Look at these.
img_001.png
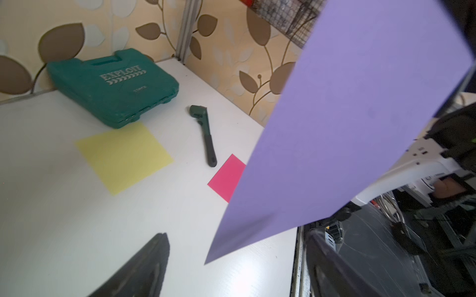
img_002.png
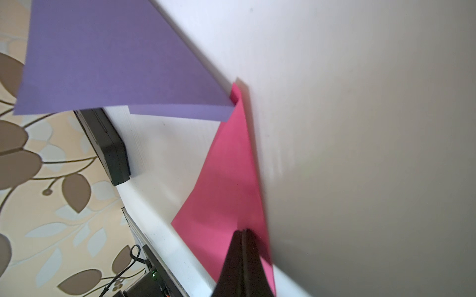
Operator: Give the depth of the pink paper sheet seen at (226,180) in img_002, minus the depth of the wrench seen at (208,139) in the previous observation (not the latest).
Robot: -42.5 cm
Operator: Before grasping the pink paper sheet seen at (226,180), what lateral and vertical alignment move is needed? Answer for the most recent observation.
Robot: left 0.8 cm and up 3.5 cm
